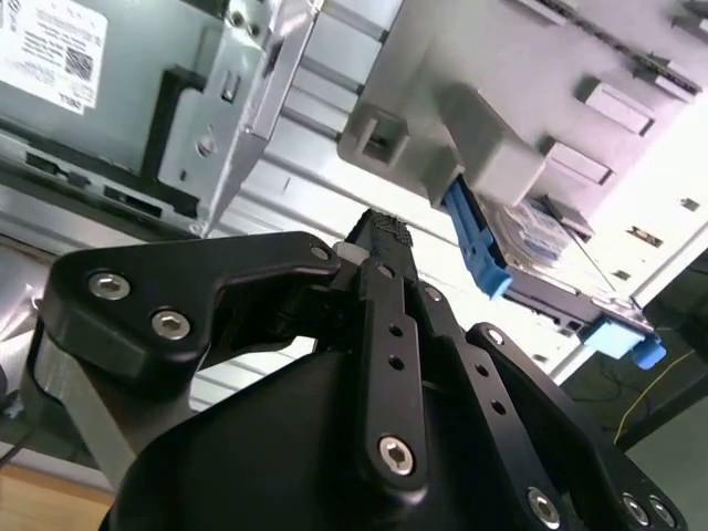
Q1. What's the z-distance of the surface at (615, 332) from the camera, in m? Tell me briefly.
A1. The surface at (615, 332) lies at roughly 0.240 m from the camera.

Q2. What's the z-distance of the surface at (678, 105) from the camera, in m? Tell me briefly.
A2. The surface at (678, 105) lies at roughly 0.317 m from the camera.

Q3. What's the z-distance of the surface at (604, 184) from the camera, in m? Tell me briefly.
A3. The surface at (604, 184) lies at roughly 0.342 m from the camera.

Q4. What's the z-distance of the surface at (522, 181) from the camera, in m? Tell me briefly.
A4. The surface at (522, 181) lies at roughly 0.209 m from the camera.

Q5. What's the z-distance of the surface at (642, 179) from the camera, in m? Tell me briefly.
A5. The surface at (642, 179) lies at roughly 0.359 m from the camera.

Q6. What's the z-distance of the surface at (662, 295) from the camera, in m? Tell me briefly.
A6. The surface at (662, 295) lies at roughly 1.361 m from the camera.

